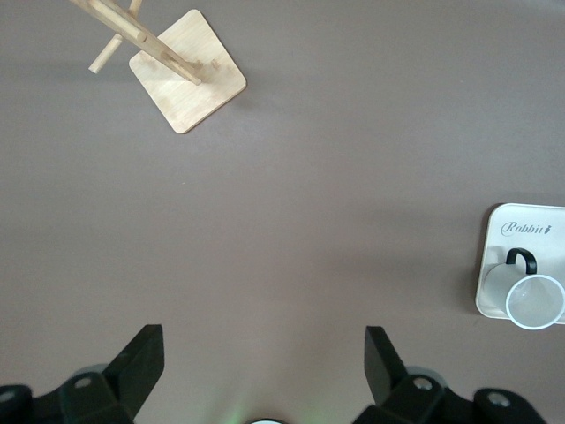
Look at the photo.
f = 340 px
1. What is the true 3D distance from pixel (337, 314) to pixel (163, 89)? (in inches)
Close to 21.0 inches.
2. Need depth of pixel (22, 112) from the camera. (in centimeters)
64.8 centimeters.
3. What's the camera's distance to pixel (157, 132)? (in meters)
Roughly 0.639 meters.
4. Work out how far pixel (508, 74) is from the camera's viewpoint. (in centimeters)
58.8 centimeters.
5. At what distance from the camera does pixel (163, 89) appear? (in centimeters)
Somewhere near 61.6 centimeters.
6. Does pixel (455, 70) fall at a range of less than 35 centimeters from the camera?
No.
